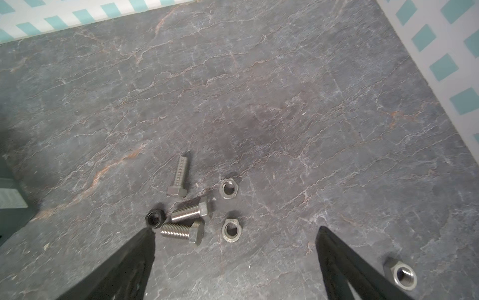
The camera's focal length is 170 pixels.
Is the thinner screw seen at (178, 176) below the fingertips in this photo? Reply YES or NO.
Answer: NO.
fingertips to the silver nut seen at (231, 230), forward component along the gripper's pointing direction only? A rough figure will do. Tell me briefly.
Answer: Roughly 8 cm ahead of the tips.
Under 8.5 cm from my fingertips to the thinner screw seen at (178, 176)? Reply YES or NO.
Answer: NO
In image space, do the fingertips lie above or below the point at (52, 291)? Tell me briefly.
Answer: In the picture, the fingertips are above the point at (52, 291).
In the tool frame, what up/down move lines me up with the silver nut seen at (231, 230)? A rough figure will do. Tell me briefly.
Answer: Move the gripper 10 cm down.
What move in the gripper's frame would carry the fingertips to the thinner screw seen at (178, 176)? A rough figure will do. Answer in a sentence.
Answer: You'd move 7 cm to the left, 5 cm down and 12 cm forward.
